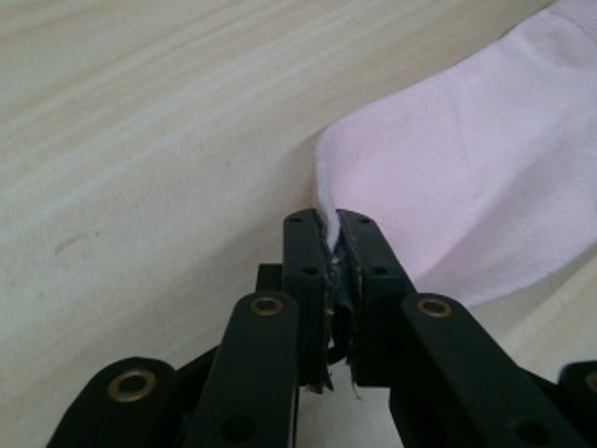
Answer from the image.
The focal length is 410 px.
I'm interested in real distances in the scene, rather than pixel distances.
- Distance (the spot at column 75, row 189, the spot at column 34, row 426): 6.2 centimetres
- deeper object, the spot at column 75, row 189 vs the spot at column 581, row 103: the spot at column 581, row 103
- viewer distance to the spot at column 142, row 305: 10.8 centimetres
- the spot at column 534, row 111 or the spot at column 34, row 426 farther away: the spot at column 534, row 111
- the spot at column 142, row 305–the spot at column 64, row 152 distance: 5.2 centimetres
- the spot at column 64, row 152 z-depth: 11.8 centimetres
